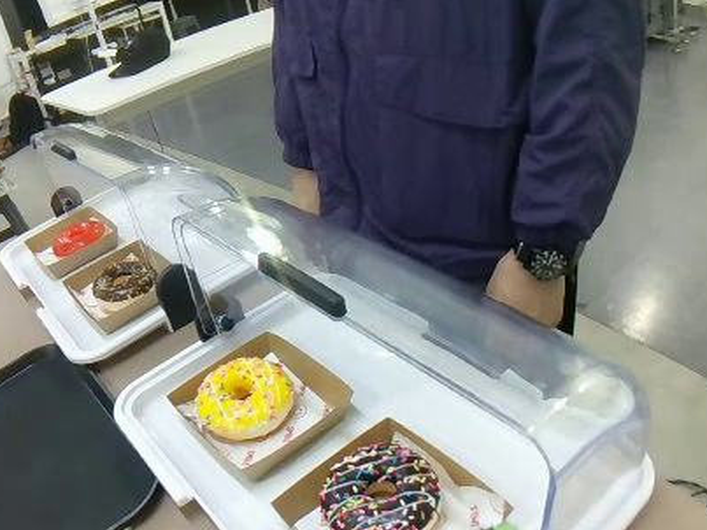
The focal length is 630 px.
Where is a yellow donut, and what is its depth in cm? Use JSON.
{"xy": [242, 401], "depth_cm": 59.1}
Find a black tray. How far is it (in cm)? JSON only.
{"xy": [25, 471], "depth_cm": 62.7}
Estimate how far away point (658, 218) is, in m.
1.926
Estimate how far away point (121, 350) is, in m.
0.747
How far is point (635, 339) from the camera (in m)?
1.506
